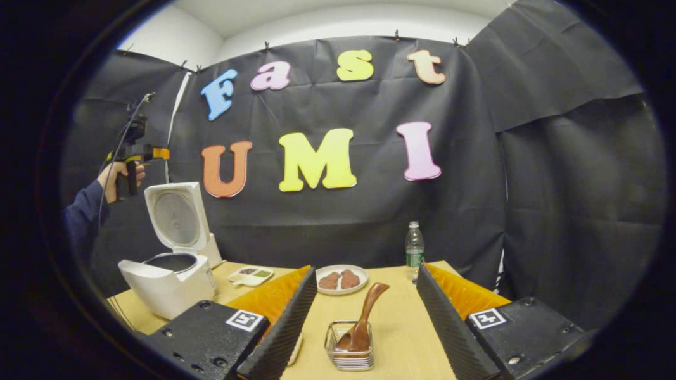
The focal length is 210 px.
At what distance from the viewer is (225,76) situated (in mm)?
957

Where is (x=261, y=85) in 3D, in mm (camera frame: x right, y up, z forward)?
(-458, 669, 970)

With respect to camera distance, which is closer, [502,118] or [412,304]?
[412,304]

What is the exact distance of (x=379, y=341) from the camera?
1.056 ft

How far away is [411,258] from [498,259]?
25.13 inches

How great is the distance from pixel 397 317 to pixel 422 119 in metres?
0.927

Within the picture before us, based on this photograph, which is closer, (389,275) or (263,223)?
(389,275)

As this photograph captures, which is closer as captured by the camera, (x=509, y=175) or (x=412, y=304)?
(x=412, y=304)

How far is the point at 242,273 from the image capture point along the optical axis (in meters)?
0.722

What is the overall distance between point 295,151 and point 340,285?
0.695 meters

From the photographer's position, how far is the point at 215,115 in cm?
94.7

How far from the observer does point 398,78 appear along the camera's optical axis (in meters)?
0.905

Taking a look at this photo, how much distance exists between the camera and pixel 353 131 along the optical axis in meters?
0.942

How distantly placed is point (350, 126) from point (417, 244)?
0.676 meters

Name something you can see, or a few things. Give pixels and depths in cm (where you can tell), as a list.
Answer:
- white rice cooker (166, 277)
- small wire chopstick holder (350, 358)
- small compartment tray (251, 274): 71.7 cm
- brown wooden spoon (362, 315): 31.4 cm
- water bottle (414, 250)

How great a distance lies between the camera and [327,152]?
0.946 meters

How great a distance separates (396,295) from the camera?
20.72 inches

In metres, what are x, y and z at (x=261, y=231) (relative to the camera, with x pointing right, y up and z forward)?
(-0.375, -0.224, 0.923)
